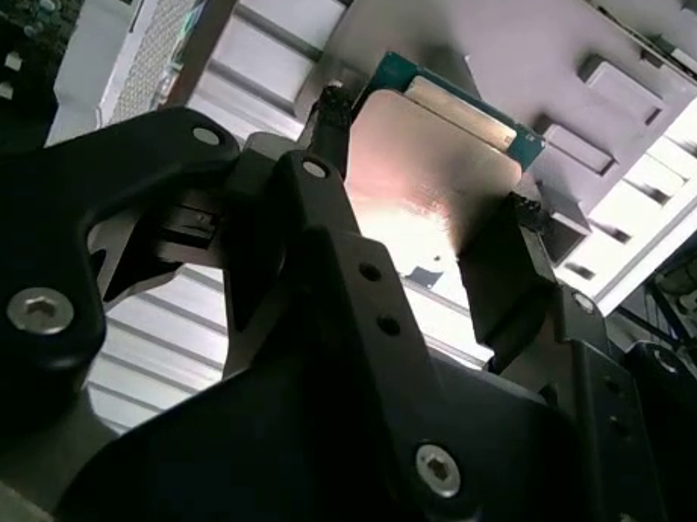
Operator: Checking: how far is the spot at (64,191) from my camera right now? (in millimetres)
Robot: 81 millimetres
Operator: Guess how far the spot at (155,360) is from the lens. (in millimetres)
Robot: 527 millimetres
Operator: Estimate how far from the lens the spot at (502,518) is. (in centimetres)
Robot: 6.8 centimetres
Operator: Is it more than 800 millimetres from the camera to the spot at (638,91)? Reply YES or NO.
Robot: NO
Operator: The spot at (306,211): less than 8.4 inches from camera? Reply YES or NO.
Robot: YES
